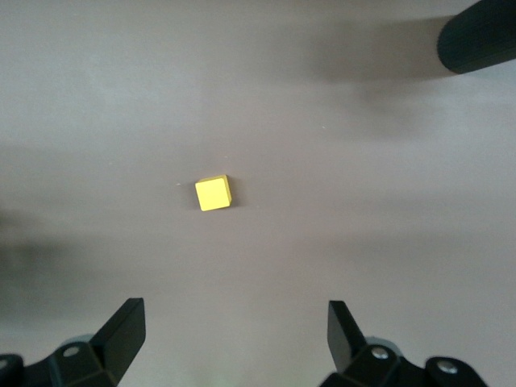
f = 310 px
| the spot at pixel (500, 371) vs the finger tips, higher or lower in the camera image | lower |
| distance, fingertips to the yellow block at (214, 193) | 384 millimeters |
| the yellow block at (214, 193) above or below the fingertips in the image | above |
